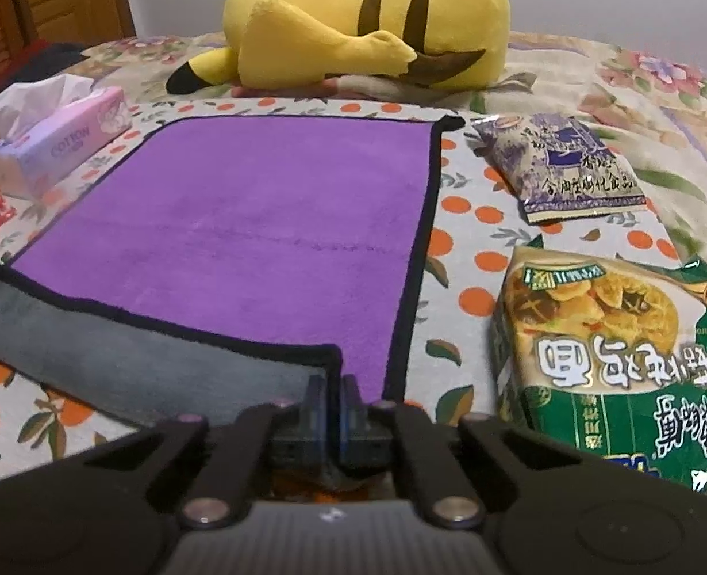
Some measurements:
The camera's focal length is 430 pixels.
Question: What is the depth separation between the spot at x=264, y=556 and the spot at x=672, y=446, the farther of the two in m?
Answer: 0.074 m

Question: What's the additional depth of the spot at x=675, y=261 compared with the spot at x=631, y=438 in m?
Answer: 0.115 m

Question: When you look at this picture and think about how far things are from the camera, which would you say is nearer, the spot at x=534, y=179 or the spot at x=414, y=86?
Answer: the spot at x=534, y=179

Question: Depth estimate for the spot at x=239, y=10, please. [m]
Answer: 0.457 m

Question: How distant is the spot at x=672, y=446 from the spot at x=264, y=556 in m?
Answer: 0.155 m

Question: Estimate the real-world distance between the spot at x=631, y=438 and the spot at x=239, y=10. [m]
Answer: 0.588 m

